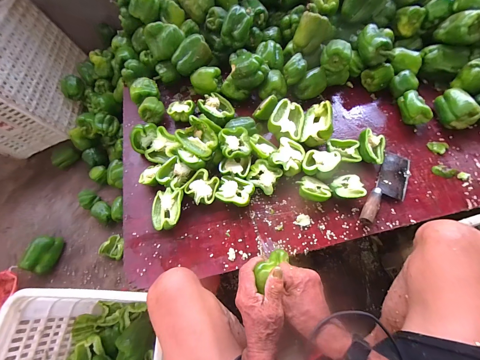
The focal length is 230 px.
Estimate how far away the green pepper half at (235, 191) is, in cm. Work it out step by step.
Opposite edges: (220, 180), (254, 192)
Actual size ≈ 8.5 cm
Apparent size = sqrt((254 - 220)^2 + (192 - 180)^2) = 36 px
Distance = focal length * actual size / apparent size = 230 * 8.5 / 36 = 54.3 cm
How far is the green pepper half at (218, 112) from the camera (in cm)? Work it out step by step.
Opposite edges: (204, 95), (232, 118)
Actual size ≈ 10.3 cm
Apparent size = sqrt((232 - 204)^2 + (118 - 95)^2) = 36 px
Distance = focal length * actual size / apparent size = 230 * 10.3 / 36 = 65.8 cm
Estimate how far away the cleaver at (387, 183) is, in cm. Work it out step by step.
Opposite edges: (398, 155), (369, 223)
Actual size ≈ 17.4 cm
Apparent size = sqrt((398 - 369)^2 + (223 - 155)^2) = 74 px
Distance = focal length * actual size / apparent size = 230 * 17.4 / 74 = 54.1 cm
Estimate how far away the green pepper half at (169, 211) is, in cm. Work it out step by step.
Opposite edges: (169, 187), (163, 230)
Actual size ≈ 9.9 cm
Apparent size = sqrt((169 - 163)^2 + (230 - 187)^2) = 43 px
Distance = focal length * actual size / apparent size = 230 * 9.9 / 43 = 53.0 cm
